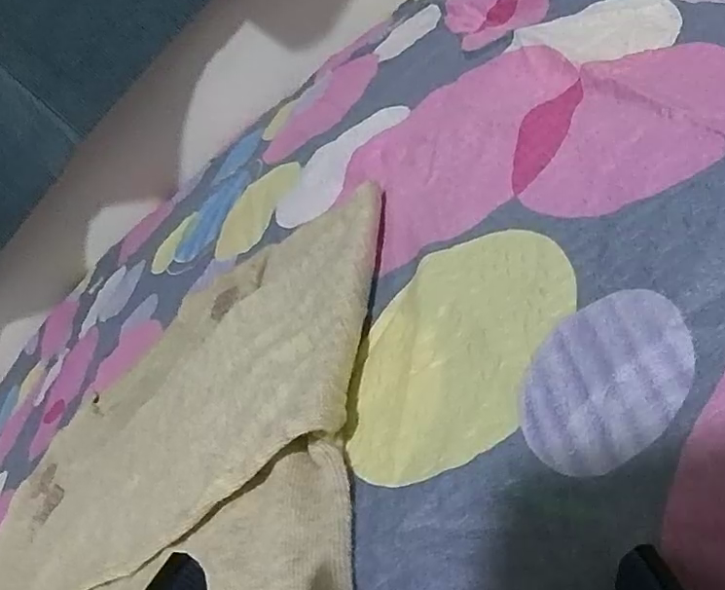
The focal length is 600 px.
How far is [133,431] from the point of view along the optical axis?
0.357 metres

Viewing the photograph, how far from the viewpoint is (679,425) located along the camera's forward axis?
114mm

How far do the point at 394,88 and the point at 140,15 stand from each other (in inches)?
16.18

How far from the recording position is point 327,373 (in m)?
0.220

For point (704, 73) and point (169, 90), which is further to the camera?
point (169, 90)

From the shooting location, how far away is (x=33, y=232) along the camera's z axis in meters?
0.859

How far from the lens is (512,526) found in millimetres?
127

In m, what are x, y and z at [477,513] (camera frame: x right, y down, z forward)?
(0.028, 0.053, 0.137)

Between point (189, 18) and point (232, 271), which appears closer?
point (232, 271)

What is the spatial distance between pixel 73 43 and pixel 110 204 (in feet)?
0.923

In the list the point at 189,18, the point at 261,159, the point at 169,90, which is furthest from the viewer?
the point at 169,90

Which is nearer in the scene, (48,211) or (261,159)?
(261,159)

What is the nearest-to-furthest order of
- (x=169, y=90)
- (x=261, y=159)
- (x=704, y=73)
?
(x=704, y=73) < (x=261, y=159) < (x=169, y=90)

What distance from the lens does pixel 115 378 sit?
19.27 inches

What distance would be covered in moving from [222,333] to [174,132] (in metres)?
0.569

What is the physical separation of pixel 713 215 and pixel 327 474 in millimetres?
141

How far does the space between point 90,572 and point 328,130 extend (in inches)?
14.63

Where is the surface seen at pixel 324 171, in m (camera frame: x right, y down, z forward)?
(-0.027, -0.088, 0.421)

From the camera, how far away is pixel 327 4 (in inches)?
28.73

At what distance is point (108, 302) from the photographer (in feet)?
2.239

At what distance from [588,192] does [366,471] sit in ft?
0.398

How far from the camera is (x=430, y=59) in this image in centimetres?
43.3

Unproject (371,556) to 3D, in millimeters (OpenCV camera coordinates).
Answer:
(2, 70, 151)
